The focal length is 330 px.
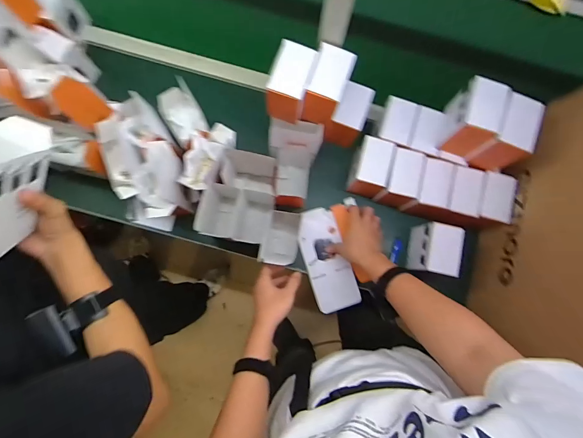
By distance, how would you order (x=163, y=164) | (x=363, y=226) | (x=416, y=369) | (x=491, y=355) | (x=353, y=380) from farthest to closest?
(x=363, y=226) > (x=163, y=164) > (x=416, y=369) > (x=353, y=380) > (x=491, y=355)

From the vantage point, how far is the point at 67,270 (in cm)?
42.9

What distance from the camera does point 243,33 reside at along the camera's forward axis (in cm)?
68.6

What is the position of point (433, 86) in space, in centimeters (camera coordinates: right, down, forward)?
(29.7, -27.7, 68.9)

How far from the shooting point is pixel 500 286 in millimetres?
637

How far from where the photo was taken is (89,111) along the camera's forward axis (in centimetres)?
62.8

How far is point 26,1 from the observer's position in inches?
25.91

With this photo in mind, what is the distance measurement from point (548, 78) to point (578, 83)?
0.127m

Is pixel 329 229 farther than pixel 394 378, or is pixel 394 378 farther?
pixel 329 229

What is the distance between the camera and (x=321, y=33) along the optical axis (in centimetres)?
55.5

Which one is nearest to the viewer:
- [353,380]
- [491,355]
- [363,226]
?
[491,355]

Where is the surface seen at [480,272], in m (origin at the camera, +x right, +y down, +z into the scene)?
(0.394, 0.112, 0.687)

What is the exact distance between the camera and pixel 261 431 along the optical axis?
0.484m

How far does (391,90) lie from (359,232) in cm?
37.7

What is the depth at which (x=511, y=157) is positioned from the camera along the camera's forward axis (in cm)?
61.1

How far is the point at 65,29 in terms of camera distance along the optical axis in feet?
2.415

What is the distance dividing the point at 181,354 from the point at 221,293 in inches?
11.46

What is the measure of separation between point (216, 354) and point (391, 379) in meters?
1.100

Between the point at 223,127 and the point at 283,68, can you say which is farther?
the point at 223,127

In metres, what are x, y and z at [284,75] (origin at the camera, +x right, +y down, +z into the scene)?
(-0.013, -0.254, 0.585)

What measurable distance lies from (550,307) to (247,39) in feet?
2.400

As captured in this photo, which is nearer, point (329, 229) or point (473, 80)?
point (473, 80)

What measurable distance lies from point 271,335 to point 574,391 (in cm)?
39.1
